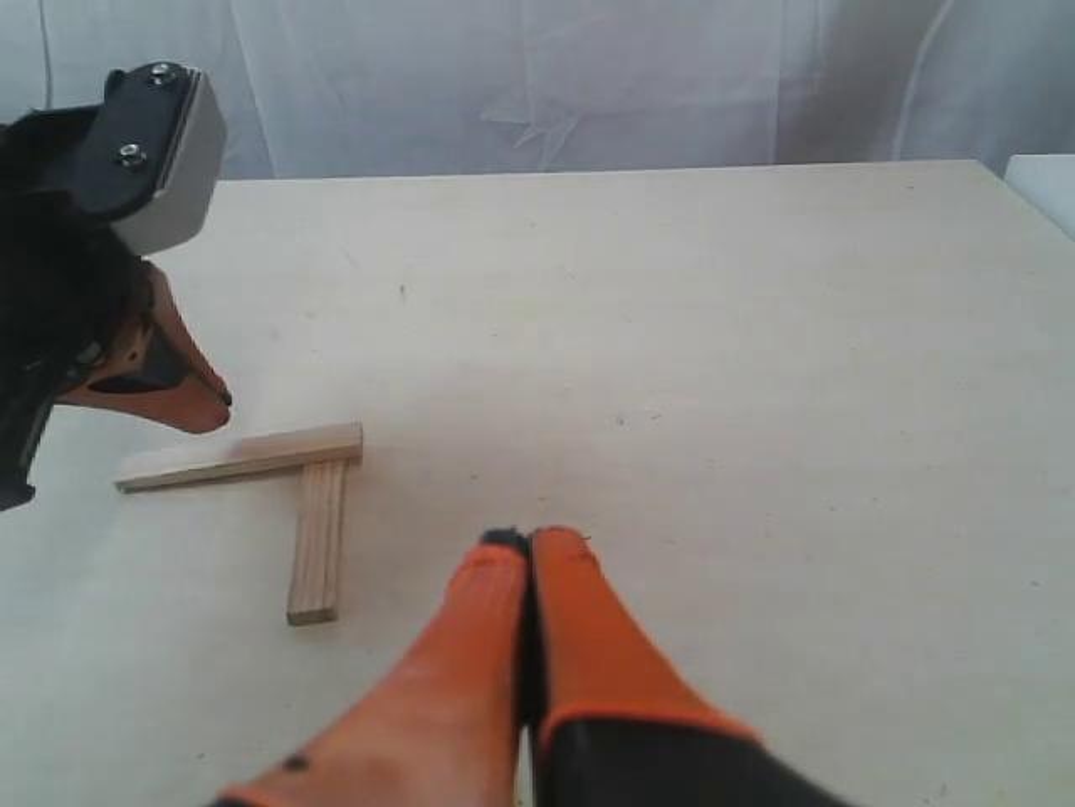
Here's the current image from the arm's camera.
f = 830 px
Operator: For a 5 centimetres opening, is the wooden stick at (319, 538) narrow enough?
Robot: Yes
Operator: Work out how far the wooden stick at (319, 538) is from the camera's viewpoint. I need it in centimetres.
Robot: I'd estimate 34.7 centimetres.
